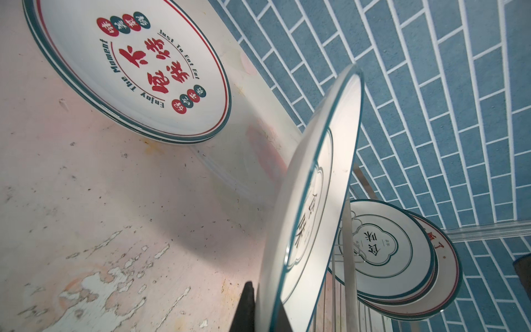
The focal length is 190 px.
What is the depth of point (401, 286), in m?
0.292
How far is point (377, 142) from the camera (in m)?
0.516
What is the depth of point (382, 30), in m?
0.357
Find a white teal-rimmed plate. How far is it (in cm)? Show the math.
Pixel: (393, 248)
Opposite edges: (391, 205), (397, 301)
Apparent span = √((397 - 391)² + (301 - 205)²) = 96 px
Real span ≈ 16.1 cm
Depth = focal length × real span / apparent span = 190 × 16.1 / 96 = 31.9 cm
